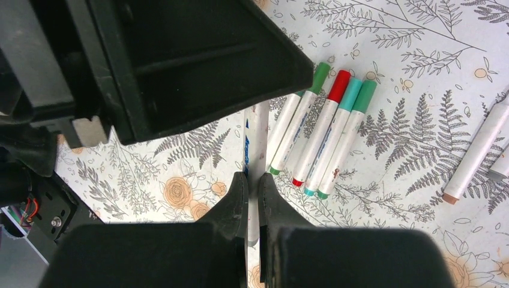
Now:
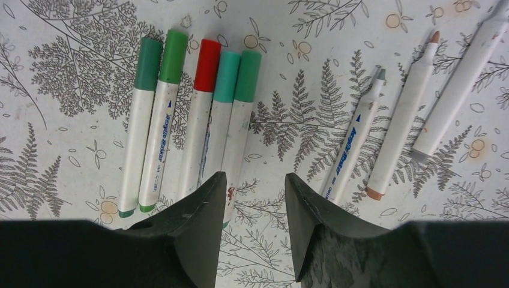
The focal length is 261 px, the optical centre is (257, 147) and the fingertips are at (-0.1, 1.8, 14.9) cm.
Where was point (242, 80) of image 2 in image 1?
[360, 98]
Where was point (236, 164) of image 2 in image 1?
[344, 154]
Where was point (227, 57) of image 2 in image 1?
[353, 82]
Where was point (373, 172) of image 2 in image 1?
[450, 181]
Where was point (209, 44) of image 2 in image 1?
[343, 73]
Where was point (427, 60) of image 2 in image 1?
[507, 102]
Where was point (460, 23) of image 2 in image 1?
out of view
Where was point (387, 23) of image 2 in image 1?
[475, 74]
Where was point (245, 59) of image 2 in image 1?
[365, 85]
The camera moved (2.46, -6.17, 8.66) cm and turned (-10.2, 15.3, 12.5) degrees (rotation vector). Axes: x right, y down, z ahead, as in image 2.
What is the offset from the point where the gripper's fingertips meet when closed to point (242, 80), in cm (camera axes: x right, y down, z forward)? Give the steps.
In image 1: (360, 98)
Lens distortion: small
Corrected for the turn = (360, 98) rotated by (10.2, -15.3, -12.5) degrees = (272, 38)
Shift in y = 38 - 80 = -42 px
Pixels from centre = 38 - 147 = -109 px
Depth = (focal length × move down - pixels from centre × move ahead) / shift = (261 × (-6.17) - (-109) × 8.66) / (-42) = (-1610.37 - (-943.94)) / (-42) = -666.43 / (-42) = 15.9 cm
Right of the camera = (x - centre x) × depth / focal length = (242 - 257) × 15.9 / 261 = -0.9 cm
Down from the camera = (y - centre y) × depth / focal length = (80 - 147) × 15.9 / 261 = -4.1 cm
From the fingertips = (right, down, depth) - fingertips = (-0.9, -4.1, 15.9) - (-0.1, 1.8, 14.9) = (-0.8, -5.9, 1.0) cm
Between the fingers? no
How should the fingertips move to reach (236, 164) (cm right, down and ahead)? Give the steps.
In image 1: (344, 154)
Lens distortion: small
Corrected for the turn = (344, 154) rotated by (10.2, -15.3, -12.5) degrees = (267, 97)
Shift in y = 97 - 164 = -67 px
Pixels from centre = 97 - 147 = -50 px
Depth = (focal length × move down - pixels from centre × move ahead) / shift = (261 × (-6.17) - (-50) × 8.66) / (-67) = (-1610.37 - (-433)) / (-67) = -1177.37 / (-67) = 17.6 cm
Right of the camera = (x - centre x) × depth / focal length = (236 - 257) × 17.6 / 261 = -1.4 cm
Down from the camera = (y - centre y) × depth / focal length = (164 - 147) × 17.6 / 261 = 1.1 cm
From the fingertips = (right, down, depth) - fingertips = (-1.4, 1.1, 17.6) - (-0.1, 1.8, 14.9) = (-1.3, -0.7, 2.7) cm
Between the fingers? no
